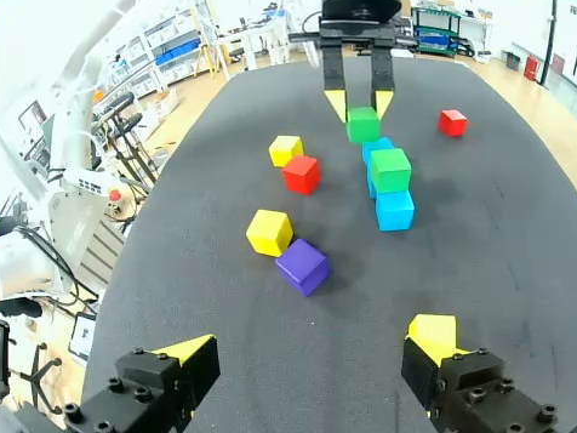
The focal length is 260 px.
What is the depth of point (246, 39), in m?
1.94
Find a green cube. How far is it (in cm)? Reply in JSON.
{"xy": [390, 167], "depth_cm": 20.4}
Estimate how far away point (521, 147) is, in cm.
29.4
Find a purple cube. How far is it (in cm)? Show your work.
Location: (302, 263)
Edges: (289, 280), (318, 251)
Span in pixels = √((318 − 289)² + (280 − 251)²) = 41 px
Real span ≈ 3.2 cm
Depth = focal length × real span / span in pixels = 260 × 3.2 / 41 = 20.3 cm
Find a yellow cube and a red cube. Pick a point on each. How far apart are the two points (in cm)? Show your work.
Yellow cube: pixel (269, 233), depth ≈ 21.7 cm
Red cube: pixel (302, 172), depth ≈ 25.7 cm
Offset in the image plane ≈ 7.0 cm
Depth offset = 25.7 − 21.7 = 4.0 cm
Distance = √(offset in the image plane² + depth offset²) = √(7.0² + 4.0²) = 8.1 cm
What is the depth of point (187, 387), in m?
0.07
